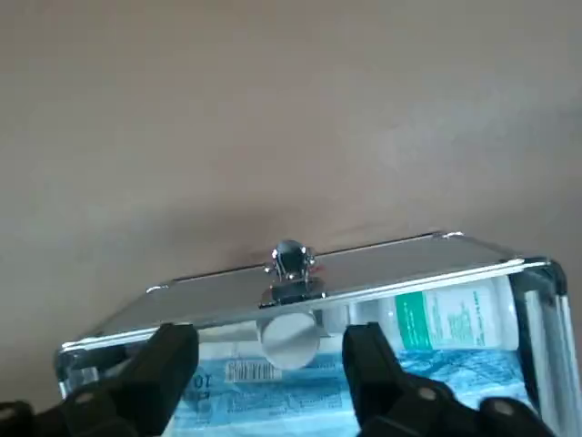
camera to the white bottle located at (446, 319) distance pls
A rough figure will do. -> 18 centimeters
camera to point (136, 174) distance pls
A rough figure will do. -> 29 centimeters
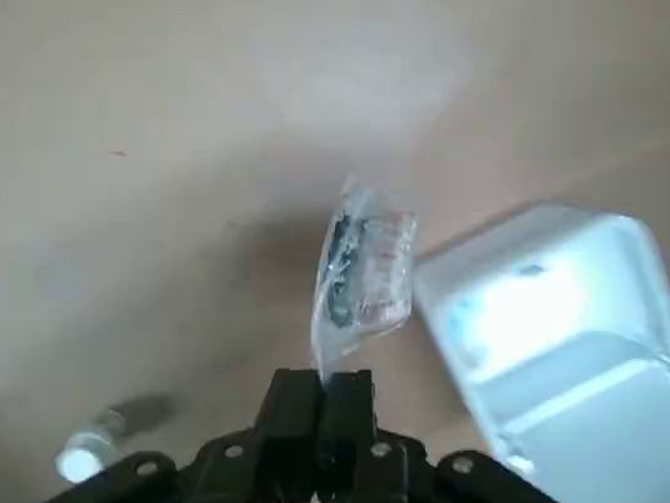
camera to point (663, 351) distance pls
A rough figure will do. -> 32 centimeters
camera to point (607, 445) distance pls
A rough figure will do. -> 30 centimeters
